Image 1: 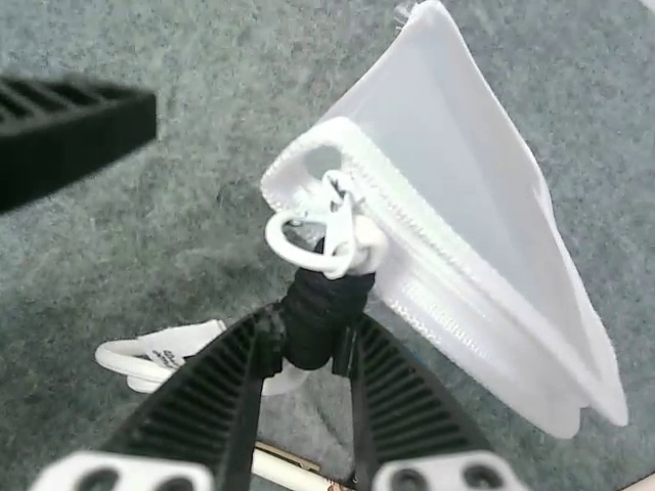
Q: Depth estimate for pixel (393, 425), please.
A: Roughly 90 millimetres.
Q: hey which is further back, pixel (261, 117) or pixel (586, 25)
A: Pixel (586, 25).
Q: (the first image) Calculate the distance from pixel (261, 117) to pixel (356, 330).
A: Roughly 199 millimetres.
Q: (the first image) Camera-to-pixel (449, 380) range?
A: Roughly 258 millimetres.
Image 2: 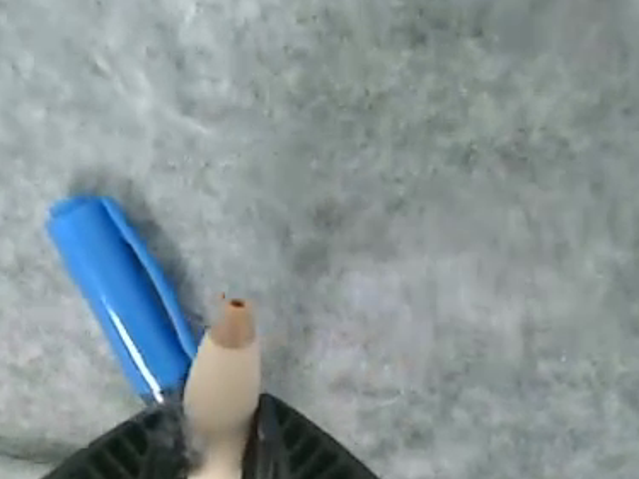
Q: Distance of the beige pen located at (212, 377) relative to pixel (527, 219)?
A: Roughly 70 millimetres.
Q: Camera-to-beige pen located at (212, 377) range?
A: Roughly 123 millimetres.
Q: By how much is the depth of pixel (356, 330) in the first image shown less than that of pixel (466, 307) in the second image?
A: 36 millimetres.
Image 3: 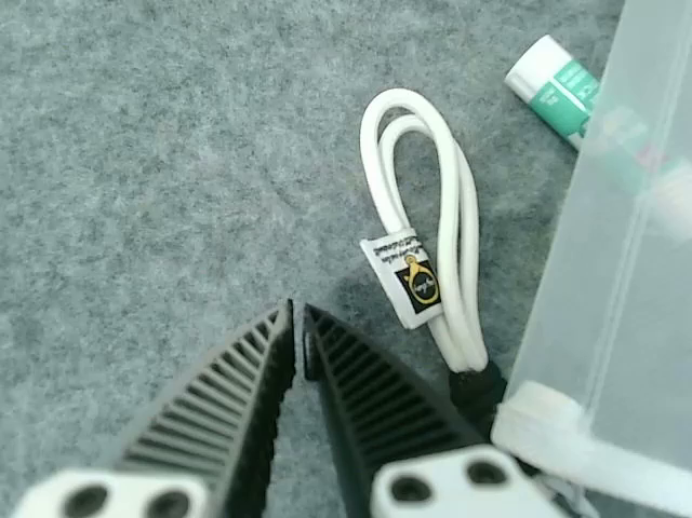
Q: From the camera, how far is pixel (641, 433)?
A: Roughly 137 millimetres.
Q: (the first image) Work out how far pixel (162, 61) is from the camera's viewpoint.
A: Roughly 286 millimetres.
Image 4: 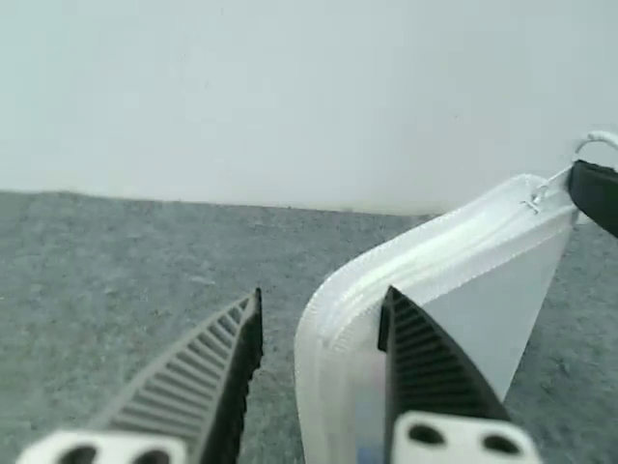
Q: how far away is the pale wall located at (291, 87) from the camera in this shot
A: Roughly 442 millimetres.
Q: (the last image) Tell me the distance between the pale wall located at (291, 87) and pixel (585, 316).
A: Roughly 347 millimetres.
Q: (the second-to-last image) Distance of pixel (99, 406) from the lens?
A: Roughly 166 millimetres.
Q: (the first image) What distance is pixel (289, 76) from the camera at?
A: Roughly 294 millimetres.
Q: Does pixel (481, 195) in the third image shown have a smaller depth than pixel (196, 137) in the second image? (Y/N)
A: N.
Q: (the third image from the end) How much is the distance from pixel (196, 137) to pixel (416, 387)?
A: Roughly 69 millimetres.
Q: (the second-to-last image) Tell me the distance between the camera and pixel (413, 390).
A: Roughly 96 millimetres.
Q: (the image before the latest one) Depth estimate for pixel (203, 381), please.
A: Roughly 101 millimetres.
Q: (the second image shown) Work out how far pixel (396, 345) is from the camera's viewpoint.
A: Roughly 159 millimetres.
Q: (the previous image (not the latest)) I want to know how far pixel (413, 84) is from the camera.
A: Roughly 197 millimetres.
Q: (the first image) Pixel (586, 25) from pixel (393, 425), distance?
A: Roughly 374 millimetres.
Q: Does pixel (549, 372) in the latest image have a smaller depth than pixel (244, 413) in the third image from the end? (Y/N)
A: N.
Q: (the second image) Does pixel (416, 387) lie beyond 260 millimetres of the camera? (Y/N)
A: N.
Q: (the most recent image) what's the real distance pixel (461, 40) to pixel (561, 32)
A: Roughly 97 millimetres.
